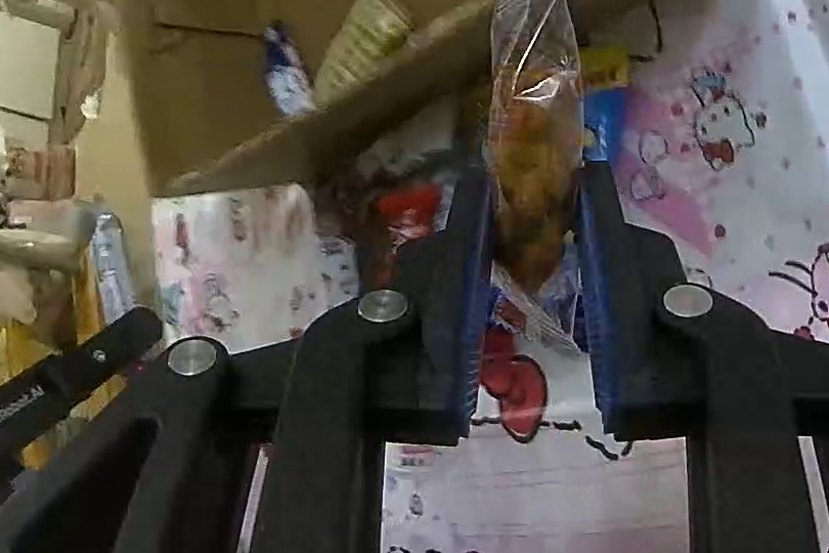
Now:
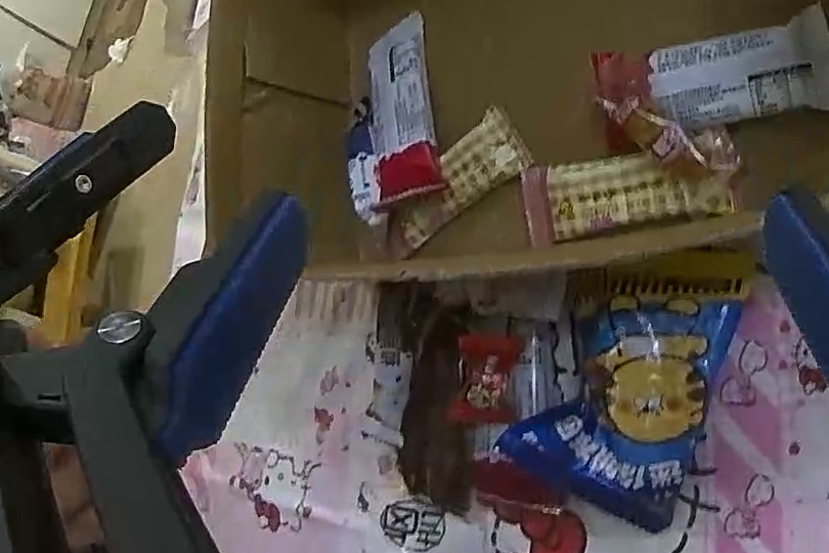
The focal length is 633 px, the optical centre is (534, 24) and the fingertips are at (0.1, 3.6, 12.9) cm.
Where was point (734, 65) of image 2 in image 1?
out of view
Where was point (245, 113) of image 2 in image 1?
[159, 53]
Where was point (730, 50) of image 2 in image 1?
out of view
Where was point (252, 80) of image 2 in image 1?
[162, 25]
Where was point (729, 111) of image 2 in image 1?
out of view
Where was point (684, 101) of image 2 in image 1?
out of view
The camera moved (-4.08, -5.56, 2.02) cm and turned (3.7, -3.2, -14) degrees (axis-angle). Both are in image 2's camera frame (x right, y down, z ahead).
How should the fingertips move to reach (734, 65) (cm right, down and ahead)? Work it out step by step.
Match in image 1: out of view, so can't triangulate
Estimated depth ≈ 24.8 cm
Right of the camera ≈ 8.1 cm
Down from the camera ≈ 1.6 cm
Offset = (right, down, depth) - fingertips = (8.1, 1.6, 24.8) - (0.1, 3.6, 12.9) = (8.0, -2.0, 11.9) cm
Would closing now pinch that exact spot? no
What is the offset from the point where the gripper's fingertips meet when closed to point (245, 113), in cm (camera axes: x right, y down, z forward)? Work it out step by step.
Match in image 1: (159, 53)
Lens distortion: too large to triangulate
Estimated depth ≈ 29.5 cm
Right of the camera ≈ -14.7 cm
Down from the camera ≈ 4.5 cm
Offset = (right, down, depth) - fingertips = (-14.7, 4.5, 29.5) - (0.1, 3.6, 12.9) = (-14.8, 0.9, 16.6) cm
Would closing now pinch that exact spot? no
